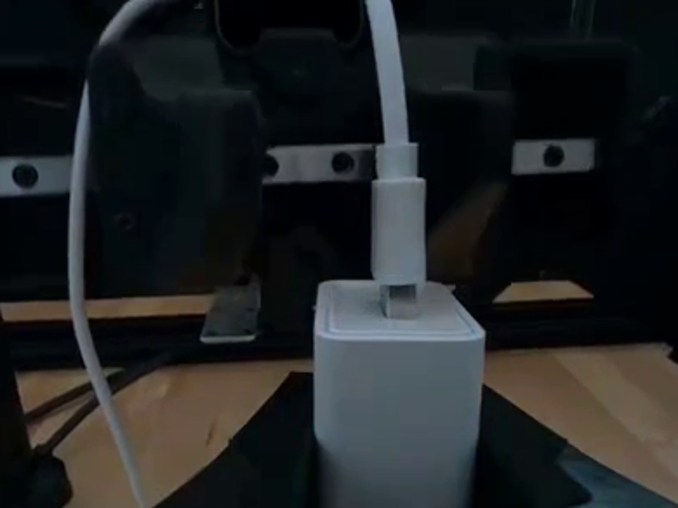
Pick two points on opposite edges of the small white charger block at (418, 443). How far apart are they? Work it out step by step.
True size ≈ 2.2 cm
Endpoints: (319, 443), (475, 443)
Size in pixels = 475 - 319 = 156 px
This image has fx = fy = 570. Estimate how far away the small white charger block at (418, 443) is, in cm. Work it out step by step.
Distance = focal length · true size / size in pixels = 570 · 2.2 / 156 = 8.0 cm
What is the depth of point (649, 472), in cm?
35.0
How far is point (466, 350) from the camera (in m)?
0.077
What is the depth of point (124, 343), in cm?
52.0
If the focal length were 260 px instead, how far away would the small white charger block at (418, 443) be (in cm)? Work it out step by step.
Distance = focal length · true size / size in pixels = 260 · 2.2 / 156 = 3.7 cm
